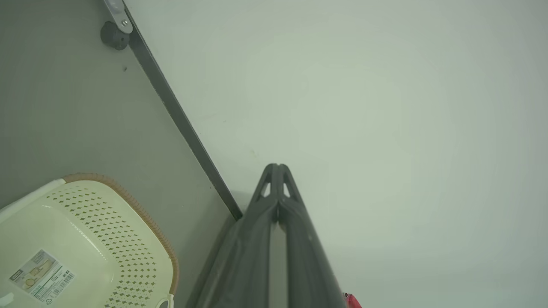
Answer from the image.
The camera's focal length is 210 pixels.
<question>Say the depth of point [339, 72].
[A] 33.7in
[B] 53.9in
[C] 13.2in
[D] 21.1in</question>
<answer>D</answer>
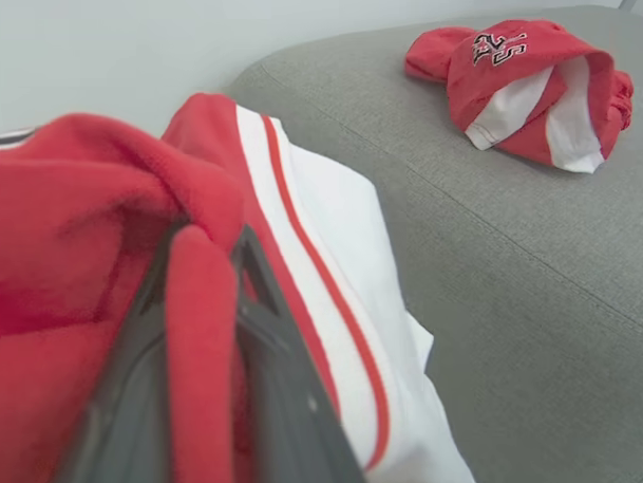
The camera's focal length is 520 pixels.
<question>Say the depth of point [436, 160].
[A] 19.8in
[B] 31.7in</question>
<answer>A</answer>
